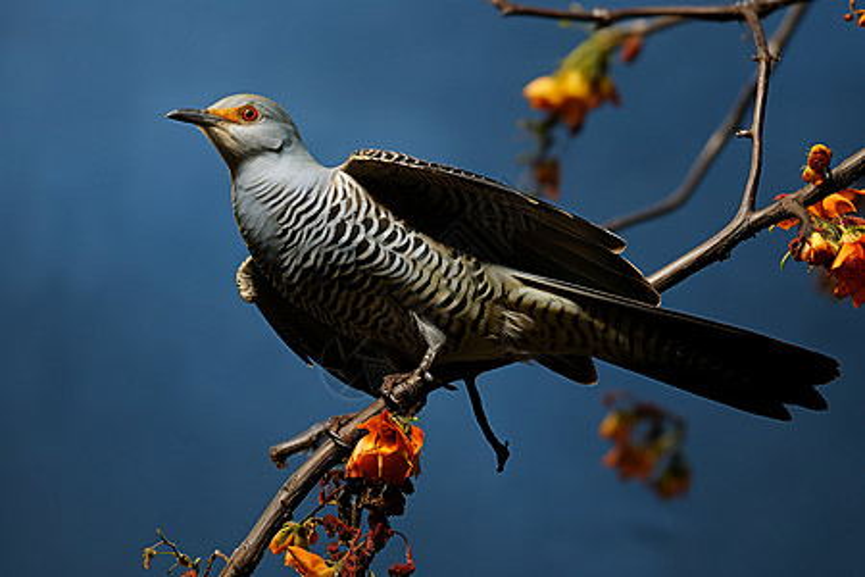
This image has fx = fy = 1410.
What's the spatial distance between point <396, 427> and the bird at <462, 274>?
12.7 cm
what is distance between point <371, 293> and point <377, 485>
12.5 cm
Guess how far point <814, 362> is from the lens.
57.8 cm
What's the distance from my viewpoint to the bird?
64.3 cm
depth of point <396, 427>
53.5 cm
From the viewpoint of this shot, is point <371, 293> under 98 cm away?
yes
